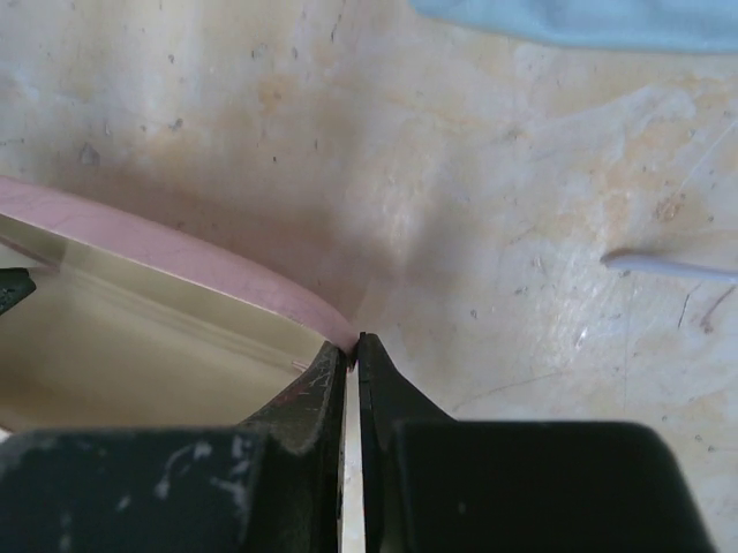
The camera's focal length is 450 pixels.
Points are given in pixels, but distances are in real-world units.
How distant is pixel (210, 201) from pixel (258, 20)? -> Approximately 66 mm
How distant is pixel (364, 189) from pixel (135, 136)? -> Approximately 94 mm
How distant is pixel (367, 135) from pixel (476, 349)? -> Approximately 84 mm
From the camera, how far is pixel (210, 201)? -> Approximately 173 mm
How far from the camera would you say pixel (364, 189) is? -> Approximately 158 mm
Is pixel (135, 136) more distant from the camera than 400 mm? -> No
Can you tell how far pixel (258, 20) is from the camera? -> Approximately 152 mm
